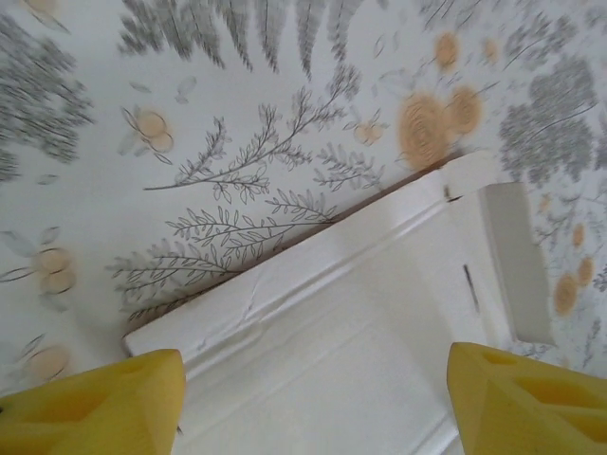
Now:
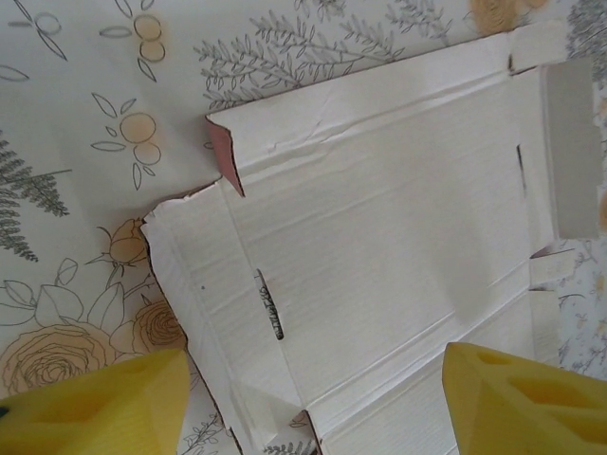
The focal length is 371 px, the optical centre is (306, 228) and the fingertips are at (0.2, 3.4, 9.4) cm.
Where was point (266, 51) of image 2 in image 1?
[188, 248]
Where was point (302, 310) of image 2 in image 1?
out of view
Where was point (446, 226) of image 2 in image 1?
[397, 366]
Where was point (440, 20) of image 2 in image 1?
[371, 169]
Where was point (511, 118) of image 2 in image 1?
[454, 242]
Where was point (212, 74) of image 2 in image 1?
[129, 287]
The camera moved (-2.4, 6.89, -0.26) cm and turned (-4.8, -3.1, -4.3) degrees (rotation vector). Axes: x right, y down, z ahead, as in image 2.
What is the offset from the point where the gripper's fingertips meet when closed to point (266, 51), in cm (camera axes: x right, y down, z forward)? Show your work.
Match in image 1: (188, 248)
Lens distortion: small
Without the rotation = (188, 248) rotated by (4.8, 3.1, 4.3) degrees = (210, 209)
Parallax in y = 209 - 51 = 158 px
Pixels from centre = 209 - 228 = -19 px
Depth = (focal length * move down - pixels from centre * move ahead) / parallax = (371 * 6.89 - (-19) * (-0.26)) / 158 = (2556.19 - 4.94) / 158 = 2551.25 / 158 = 16.1 cm
Right of the camera = (x - centre x) * depth / focal length = (266 - 306) * 16.1 / 371 = -1.7 cm
Down from the camera = (y - centre y) * depth / focal length = (51 - 228) * 16.1 / 371 = -7.7 cm
Offset = (right, down, depth) - fingertips = (-1.7, -7.7, 16.1) - (0.2, 3.4, 9.4) = (-1.9, -11.1, 6.7) cm
Between the fingers? no
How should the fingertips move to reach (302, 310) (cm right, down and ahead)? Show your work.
Match in image 1: out of view, so can't triangulate
Depth by eye: about 18.8 cm
Right of the camera = (x - centre x) * depth / focal length = (302 - 306) * 18.8 / 371 = -0.2 cm
Down from the camera = (y - centre y) * depth / focal length = (310 - 228) * 18.8 / 371 = 4.2 cm
Offset = (right, down, depth) - fingertips = (-0.2, 4.2, 18.8) - (0.2, 3.4, 9.4) = (-0.4, 0.8, 9.4) cm
Between the fingers? no
